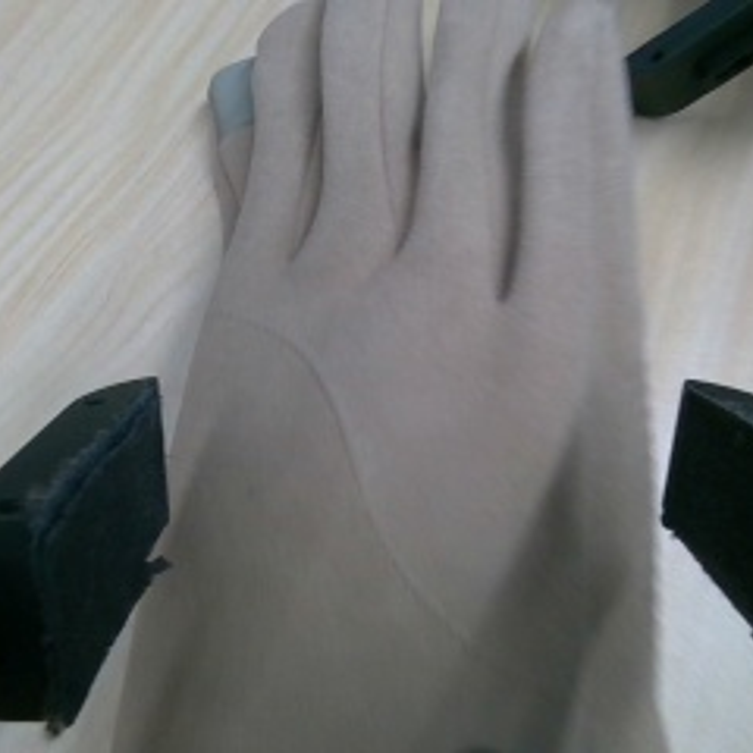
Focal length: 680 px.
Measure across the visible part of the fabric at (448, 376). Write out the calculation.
True size ≈ 10.4 cm
Endpoints: (192, 376), (641, 376)
Size in the image = 641 − 192 = 449 px
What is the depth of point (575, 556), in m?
0.135
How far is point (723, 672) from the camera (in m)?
0.133
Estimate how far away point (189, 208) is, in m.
0.173
